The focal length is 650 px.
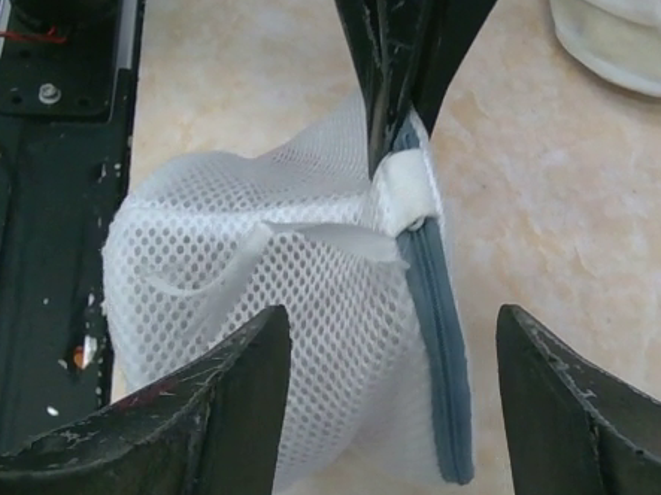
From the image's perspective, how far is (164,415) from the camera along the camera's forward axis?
0.09m

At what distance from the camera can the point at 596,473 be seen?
2.83 inches

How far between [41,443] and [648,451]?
0.07m

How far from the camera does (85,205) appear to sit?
1.389ft

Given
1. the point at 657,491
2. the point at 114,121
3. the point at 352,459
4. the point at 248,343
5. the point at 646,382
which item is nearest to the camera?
the point at 657,491

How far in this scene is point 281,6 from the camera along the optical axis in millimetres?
522

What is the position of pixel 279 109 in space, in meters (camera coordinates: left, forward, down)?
(0.035, 0.476, -0.101)

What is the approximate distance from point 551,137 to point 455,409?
0.35 meters

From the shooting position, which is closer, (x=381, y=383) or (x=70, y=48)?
(x=381, y=383)

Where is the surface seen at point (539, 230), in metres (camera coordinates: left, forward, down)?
(-0.152, 0.454, -0.012)

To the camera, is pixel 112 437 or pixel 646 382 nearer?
pixel 112 437

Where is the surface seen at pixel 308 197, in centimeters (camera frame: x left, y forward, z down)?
(0.7, 22.7, -1.7)

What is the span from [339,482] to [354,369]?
18.1cm

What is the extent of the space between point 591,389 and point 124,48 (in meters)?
0.47

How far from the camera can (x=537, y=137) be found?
492mm

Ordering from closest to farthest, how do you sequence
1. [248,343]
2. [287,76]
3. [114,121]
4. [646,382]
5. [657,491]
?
[657,491] → [248,343] → [646,382] → [114,121] → [287,76]

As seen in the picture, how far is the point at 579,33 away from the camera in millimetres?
514

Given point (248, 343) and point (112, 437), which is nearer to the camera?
point (112, 437)

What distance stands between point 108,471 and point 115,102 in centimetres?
43.8

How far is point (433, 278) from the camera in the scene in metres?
0.19

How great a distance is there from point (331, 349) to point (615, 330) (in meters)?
0.29

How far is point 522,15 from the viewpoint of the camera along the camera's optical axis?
1.811 ft

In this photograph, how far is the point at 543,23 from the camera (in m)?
0.55
